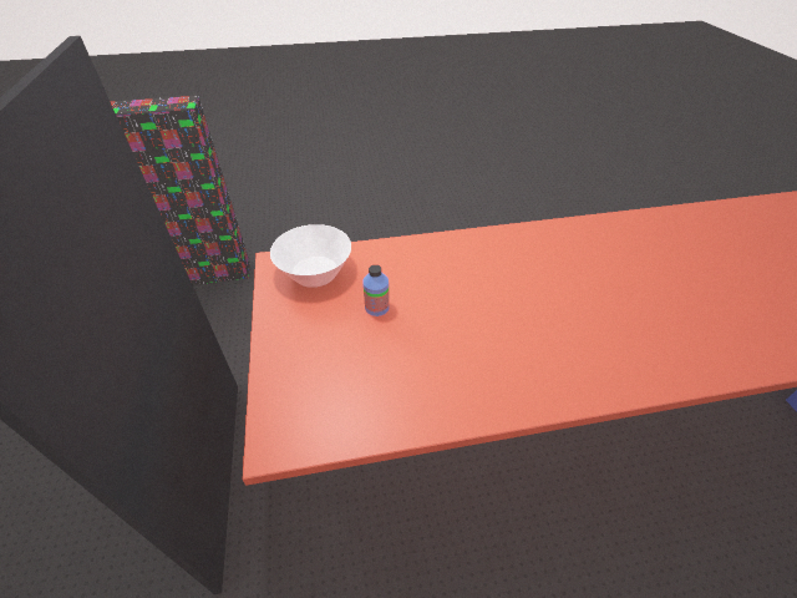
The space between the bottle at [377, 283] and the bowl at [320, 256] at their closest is 8.1 centimeters.
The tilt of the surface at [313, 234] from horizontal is 62°.
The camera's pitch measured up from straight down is 45°.
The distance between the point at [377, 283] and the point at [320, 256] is 28.6 centimeters.
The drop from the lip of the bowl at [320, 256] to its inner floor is 7.7 centimeters.
